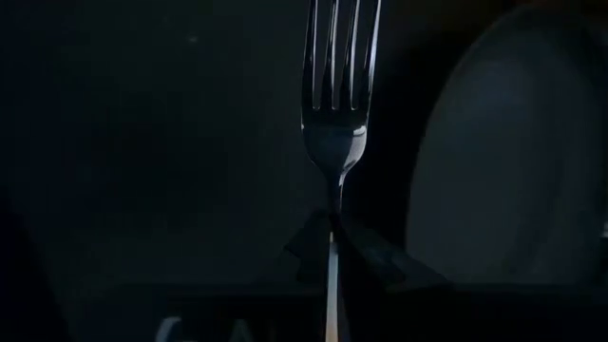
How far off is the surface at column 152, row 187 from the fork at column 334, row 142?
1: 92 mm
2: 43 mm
1

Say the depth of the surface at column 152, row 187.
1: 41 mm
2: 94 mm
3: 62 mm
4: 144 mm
4

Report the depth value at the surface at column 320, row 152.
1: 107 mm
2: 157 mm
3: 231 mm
1

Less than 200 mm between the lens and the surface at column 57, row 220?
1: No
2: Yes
2

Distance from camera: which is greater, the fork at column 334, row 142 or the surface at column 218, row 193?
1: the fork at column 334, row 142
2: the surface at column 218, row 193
2

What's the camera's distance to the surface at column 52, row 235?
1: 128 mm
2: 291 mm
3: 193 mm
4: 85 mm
1

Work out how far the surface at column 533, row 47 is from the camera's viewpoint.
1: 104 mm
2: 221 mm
2

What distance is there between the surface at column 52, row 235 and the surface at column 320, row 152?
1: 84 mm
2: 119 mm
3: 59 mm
2

